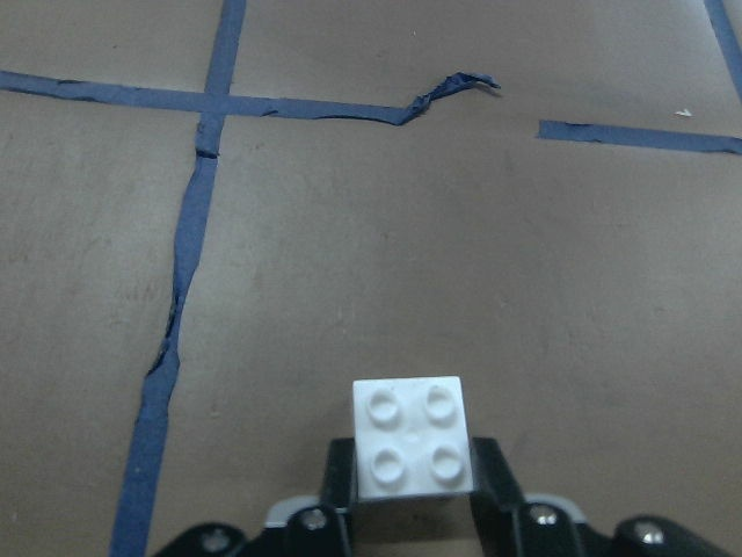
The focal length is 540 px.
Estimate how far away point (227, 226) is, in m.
0.20
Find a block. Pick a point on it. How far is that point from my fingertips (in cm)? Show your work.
Where the fingertips would meet: pixel (414, 476), depth ~ 16.0 cm
Block: pixel (410, 420), depth ~ 14.7 cm
Ahead = object depth - fingertip depth = 14.7 - 16.0 = -1.3 cm
Right of the fingertips ~ -0.2 cm
Down from the fingertips ~ -2.0 cm
Distance = sqrt(ahead**2 + right**2 + down**2) = sqrt((-1.3)**2 + (-0.2)**2 + (-2.0)**2) = 2.4 cm
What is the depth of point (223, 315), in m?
0.18
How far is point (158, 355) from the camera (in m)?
0.17
